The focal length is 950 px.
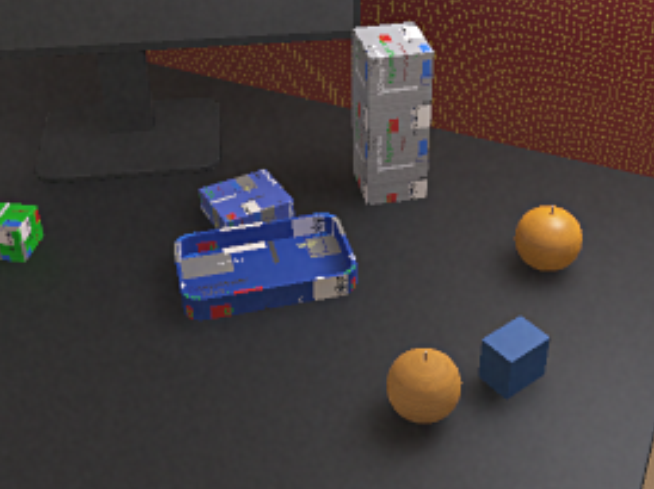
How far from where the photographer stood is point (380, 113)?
3.336ft

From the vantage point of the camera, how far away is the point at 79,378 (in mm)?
891

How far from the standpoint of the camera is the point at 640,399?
33.55 inches

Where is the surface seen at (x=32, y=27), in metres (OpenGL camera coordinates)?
(-0.337, 0.249, -1.096)

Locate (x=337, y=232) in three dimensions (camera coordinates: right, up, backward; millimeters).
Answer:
(12, 13, -1024)

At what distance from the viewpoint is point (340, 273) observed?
957mm

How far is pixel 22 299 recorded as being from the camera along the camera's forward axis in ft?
3.21

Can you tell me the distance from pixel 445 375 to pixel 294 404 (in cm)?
14.1

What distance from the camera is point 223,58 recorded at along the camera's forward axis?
147.9 cm

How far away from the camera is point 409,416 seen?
0.81 m

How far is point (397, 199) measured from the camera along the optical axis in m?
1.09
